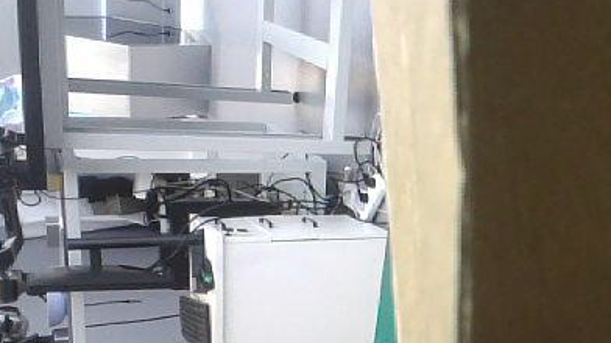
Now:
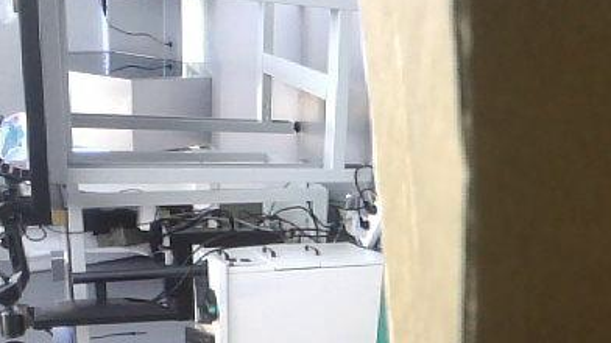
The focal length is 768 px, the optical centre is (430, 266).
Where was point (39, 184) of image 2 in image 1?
[35, 149]
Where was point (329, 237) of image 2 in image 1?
[327, 210]
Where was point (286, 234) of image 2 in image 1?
[283, 205]
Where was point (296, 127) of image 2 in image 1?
[296, 97]
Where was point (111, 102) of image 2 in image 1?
[108, 67]
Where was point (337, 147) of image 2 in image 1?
[337, 119]
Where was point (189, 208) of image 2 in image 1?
[186, 176]
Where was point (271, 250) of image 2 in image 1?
[269, 221]
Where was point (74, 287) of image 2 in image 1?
[68, 253]
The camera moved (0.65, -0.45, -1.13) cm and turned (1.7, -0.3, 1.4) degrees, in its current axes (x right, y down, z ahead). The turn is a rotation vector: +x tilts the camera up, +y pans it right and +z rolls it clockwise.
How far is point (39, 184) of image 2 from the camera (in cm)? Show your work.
In image 1: (35, 149)
Lens distortion: small
Corrected for the turn = (35, 149) rotated by (-1.7, 0.3, -1.4) degrees = (39, 182)
Parallax in y = 182 - 184 = -2 px, too small to triangulate
Estimated depth: about 222.1 cm
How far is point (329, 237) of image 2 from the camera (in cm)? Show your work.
In image 1: (327, 210)
Lens distortion: small
Corrected for the turn = (327, 210) rotated by (-1.7, 0.3, -1.4) degrees = (330, 235)
Parallax in y = 235 - 237 = -2 px, too small to triangulate
Estimated depth: about 272.4 cm
